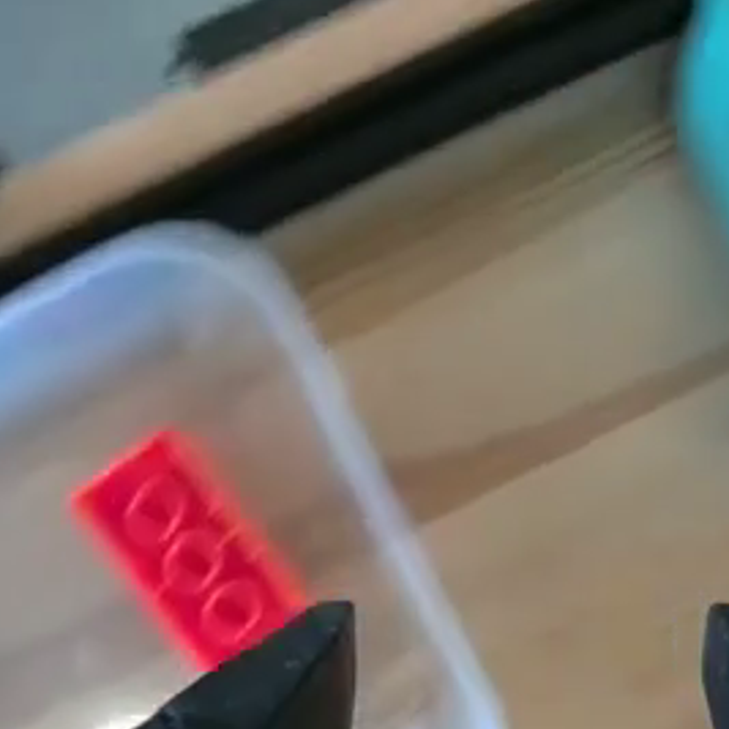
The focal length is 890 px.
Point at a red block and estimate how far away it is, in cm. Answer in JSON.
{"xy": [189, 550], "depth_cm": 22.7}
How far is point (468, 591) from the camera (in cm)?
25.5
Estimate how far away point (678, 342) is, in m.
0.257
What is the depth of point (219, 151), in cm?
23.4
